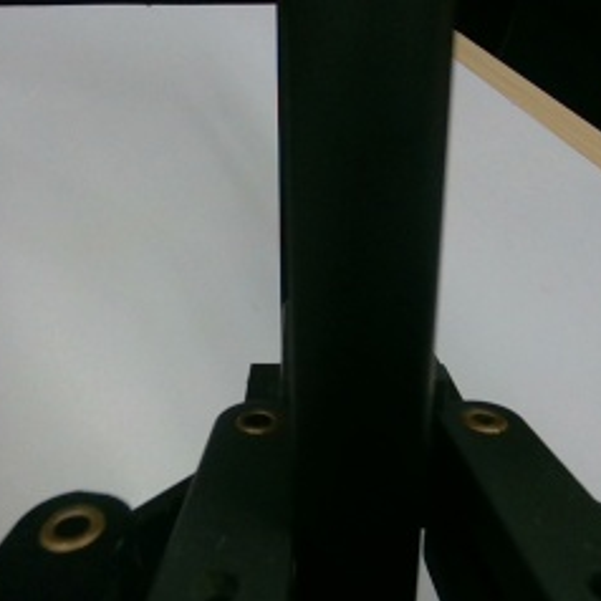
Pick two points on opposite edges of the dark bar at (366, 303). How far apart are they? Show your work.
Real span ≈ 1.4 cm
Endpoints: (286, 303), (435, 303)
Apparent span = 435 - 286 = 149 px
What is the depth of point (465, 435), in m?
0.072
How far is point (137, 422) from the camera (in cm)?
20.3
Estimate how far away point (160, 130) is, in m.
0.332
